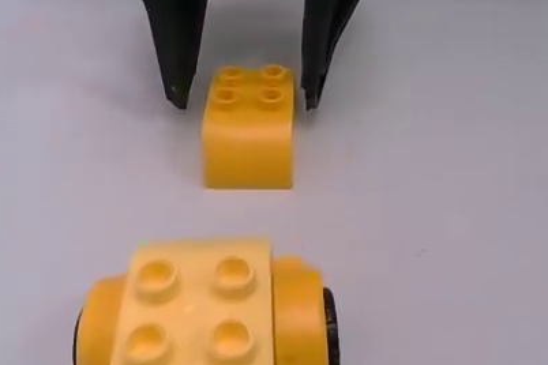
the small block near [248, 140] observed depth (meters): 0.184
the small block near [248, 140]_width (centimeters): 3.1
